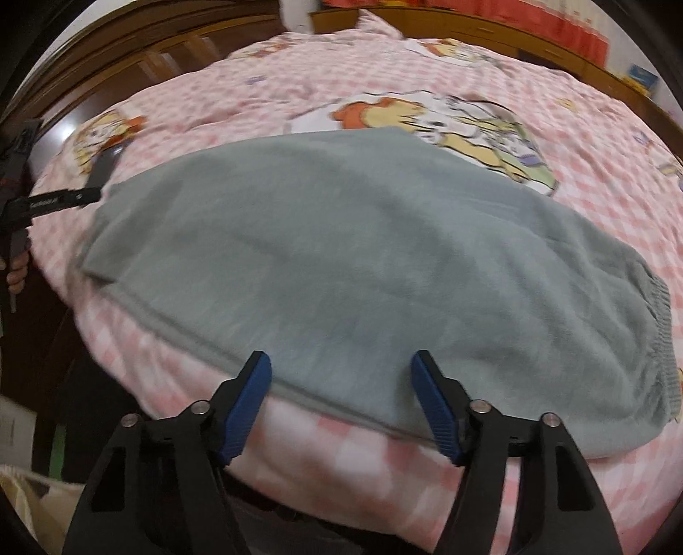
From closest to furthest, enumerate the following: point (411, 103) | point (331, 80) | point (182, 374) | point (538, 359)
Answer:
point (538, 359)
point (182, 374)
point (411, 103)
point (331, 80)

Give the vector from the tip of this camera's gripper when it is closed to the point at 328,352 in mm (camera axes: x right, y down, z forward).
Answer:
(-8, -3, 3)

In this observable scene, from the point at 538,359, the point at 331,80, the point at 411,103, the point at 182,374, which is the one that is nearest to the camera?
the point at 538,359

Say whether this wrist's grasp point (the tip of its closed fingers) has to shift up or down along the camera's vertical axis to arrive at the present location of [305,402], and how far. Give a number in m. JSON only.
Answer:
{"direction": "down", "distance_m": 0.022}

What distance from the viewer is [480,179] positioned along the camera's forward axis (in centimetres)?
15.2

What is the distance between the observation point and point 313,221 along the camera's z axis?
15.7 centimetres

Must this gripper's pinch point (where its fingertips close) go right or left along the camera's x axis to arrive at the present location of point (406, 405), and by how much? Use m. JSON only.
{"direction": "right", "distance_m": 0.031}

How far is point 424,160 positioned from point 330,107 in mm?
232

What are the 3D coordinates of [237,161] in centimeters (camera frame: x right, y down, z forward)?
(-8.7, -10.5, 19.0)

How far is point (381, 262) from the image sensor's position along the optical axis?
14.1cm

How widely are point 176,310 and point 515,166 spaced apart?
31.1 centimetres

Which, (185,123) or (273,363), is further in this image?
(185,123)

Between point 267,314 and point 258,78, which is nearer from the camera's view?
point 267,314

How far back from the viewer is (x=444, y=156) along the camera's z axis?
0.541 feet

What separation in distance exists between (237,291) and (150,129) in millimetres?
508

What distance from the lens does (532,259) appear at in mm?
127

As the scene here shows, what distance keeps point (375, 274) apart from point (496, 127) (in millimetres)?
286

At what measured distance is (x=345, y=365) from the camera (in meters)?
0.129

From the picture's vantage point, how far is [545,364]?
107 millimetres

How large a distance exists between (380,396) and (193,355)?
0.377 feet

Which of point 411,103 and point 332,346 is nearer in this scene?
point 332,346

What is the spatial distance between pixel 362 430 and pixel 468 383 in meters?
0.058

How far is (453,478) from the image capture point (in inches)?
3.86

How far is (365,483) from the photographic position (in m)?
0.101

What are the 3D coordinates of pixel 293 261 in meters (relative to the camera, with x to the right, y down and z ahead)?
(-0.028, -0.015, 0.152)

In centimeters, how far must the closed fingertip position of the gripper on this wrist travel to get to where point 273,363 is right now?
3.8

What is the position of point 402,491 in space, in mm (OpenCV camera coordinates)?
(30, 100, 97)
